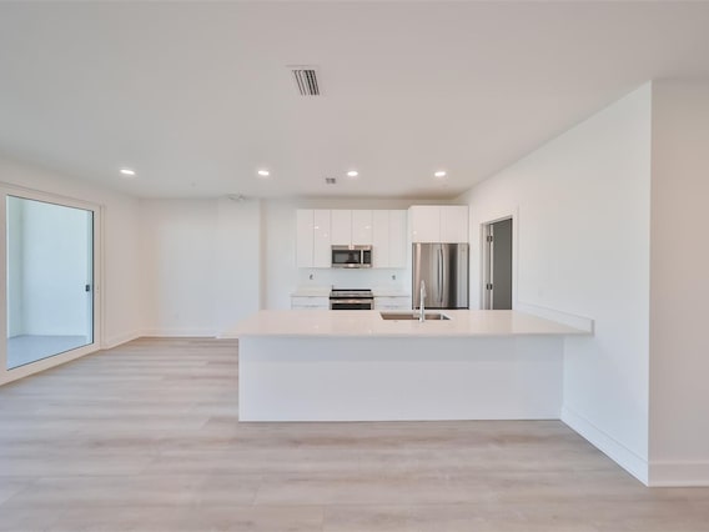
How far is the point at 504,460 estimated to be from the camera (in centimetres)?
238

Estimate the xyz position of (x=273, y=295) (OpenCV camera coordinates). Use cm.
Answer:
(-147, 53, 627)

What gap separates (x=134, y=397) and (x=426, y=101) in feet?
12.6

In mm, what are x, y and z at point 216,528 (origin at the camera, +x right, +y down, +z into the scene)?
(-715, 1365, 1783)

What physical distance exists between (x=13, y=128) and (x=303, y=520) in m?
3.79

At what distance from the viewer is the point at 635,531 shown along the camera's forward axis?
1.75 m

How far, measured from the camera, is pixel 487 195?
4517 mm

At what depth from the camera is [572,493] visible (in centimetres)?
203

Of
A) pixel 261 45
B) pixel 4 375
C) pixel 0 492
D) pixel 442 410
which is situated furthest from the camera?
pixel 4 375

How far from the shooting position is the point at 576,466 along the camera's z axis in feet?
7.54

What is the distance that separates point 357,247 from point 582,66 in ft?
13.5

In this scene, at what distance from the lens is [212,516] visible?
1870 millimetres

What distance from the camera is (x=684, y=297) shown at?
82.1 inches

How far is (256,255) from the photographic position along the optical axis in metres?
6.06

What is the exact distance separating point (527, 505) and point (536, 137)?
9.17ft

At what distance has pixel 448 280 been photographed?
5.10 m

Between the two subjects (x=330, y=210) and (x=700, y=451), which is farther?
(x=330, y=210)

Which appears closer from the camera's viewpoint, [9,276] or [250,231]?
[9,276]

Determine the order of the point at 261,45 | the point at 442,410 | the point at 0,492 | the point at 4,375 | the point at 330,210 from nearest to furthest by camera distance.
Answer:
the point at 261,45 → the point at 0,492 → the point at 442,410 → the point at 4,375 → the point at 330,210

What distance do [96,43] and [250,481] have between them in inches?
102

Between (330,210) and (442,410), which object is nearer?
(442,410)

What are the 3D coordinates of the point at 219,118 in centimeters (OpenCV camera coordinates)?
(-104, -114, 264)

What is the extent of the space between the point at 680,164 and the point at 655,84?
0.51 m
